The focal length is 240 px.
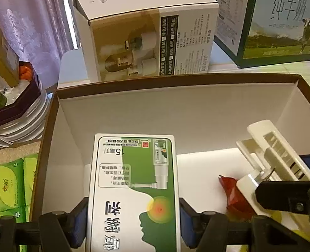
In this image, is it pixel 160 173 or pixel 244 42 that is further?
pixel 244 42

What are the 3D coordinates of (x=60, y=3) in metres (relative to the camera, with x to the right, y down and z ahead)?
(-0.448, -0.620, 0.986)

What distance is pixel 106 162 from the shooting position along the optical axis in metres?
0.14

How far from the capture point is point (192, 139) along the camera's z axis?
0.25 metres

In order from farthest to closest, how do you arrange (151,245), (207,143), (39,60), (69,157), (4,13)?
(39,60), (4,13), (207,143), (69,157), (151,245)

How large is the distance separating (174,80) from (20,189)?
1.315ft

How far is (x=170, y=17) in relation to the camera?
10.52 inches

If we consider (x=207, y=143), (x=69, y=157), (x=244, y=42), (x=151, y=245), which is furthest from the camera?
(x=244, y=42)

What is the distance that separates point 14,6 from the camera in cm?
94.1

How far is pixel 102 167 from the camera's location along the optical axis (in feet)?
0.45

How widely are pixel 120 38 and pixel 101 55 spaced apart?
0.03 meters

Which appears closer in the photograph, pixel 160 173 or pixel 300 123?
pixel 160 173

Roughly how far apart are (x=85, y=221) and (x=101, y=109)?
0.10 meters

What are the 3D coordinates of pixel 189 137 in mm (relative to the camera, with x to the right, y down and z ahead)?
(37, 12, 247)

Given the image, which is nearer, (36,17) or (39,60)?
(36,17)

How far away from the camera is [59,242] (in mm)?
69

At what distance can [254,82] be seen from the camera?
0.658 feet

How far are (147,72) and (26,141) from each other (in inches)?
24.22

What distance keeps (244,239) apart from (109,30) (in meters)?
0.24

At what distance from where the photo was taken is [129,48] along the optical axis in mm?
277

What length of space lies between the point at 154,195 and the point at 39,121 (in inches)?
29.72

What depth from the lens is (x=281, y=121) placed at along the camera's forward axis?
0.24 metres

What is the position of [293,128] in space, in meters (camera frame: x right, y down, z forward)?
(0.149, 0.000, 0.220)
